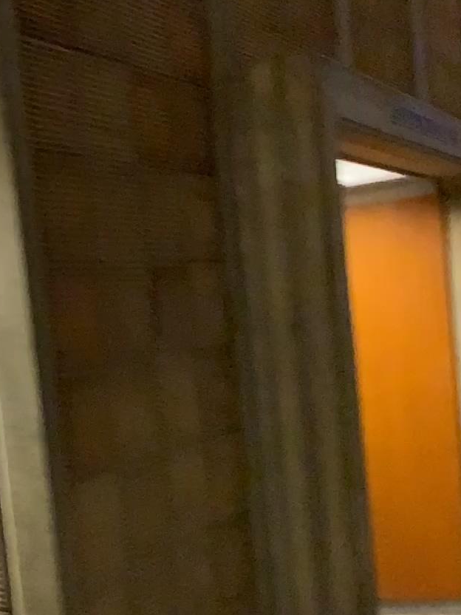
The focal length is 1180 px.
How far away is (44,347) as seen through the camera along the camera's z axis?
2.55 metres

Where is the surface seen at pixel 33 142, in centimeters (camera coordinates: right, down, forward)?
(-43, -36, 262)

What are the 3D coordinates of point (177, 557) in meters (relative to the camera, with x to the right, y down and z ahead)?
(-0.14, 0.66, 3.07)

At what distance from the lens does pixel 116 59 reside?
302cm

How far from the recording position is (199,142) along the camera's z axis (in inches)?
136

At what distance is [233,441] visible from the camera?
3.46 metres

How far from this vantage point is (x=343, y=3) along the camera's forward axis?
467cm

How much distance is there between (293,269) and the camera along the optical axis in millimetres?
3457

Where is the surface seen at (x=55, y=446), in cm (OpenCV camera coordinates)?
(-38, 30, 254)

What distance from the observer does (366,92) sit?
4.05 m

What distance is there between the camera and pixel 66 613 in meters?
2.53

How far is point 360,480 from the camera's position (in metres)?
3.57
